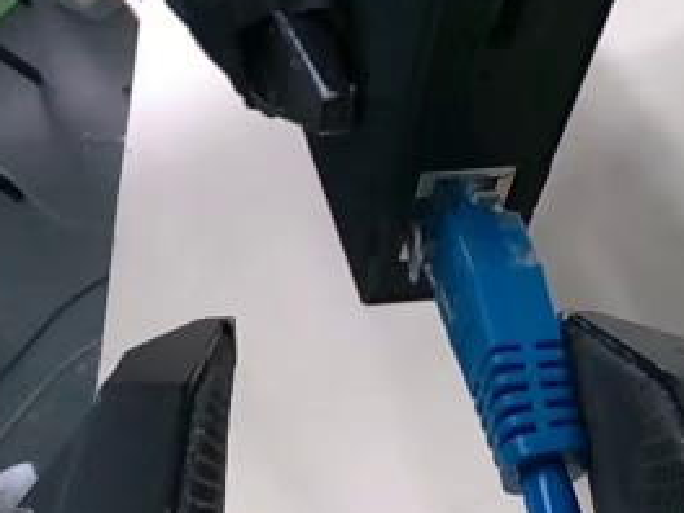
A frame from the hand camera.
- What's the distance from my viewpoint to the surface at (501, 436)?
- 9.8 cm
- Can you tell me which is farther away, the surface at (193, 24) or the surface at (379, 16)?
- the surface at (193, 24)
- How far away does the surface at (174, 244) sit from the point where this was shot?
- 31.6 cm
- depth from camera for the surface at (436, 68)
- 9.9 cm
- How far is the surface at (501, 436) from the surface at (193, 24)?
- 6.4 cm
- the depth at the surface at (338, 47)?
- 11.3 cm
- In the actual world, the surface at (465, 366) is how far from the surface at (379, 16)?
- 3.7 cm
